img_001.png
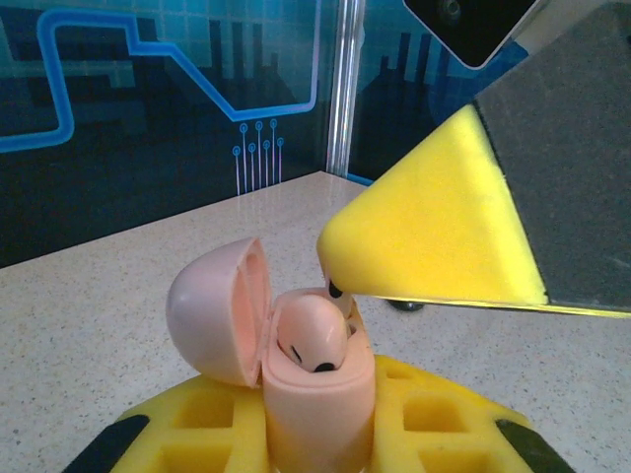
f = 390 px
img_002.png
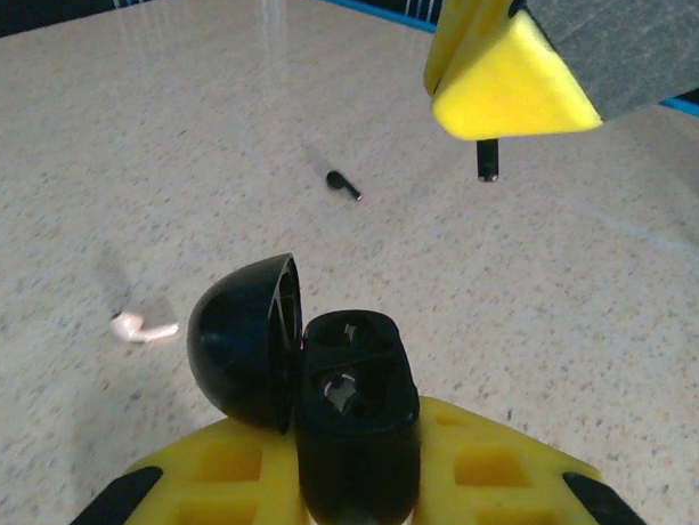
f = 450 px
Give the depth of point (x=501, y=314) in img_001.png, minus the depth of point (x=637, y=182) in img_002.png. 7.1 cm.
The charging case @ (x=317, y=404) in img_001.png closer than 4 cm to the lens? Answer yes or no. No.
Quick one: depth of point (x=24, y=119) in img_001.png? 45.1 cm.
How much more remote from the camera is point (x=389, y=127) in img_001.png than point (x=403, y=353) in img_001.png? 42.3 cm.
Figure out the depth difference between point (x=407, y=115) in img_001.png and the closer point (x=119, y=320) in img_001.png 37.0 cm.
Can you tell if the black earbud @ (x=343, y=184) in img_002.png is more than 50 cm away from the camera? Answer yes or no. No.
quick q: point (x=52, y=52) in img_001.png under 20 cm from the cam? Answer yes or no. No.
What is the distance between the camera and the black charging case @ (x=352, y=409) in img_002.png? 7.1 cm.
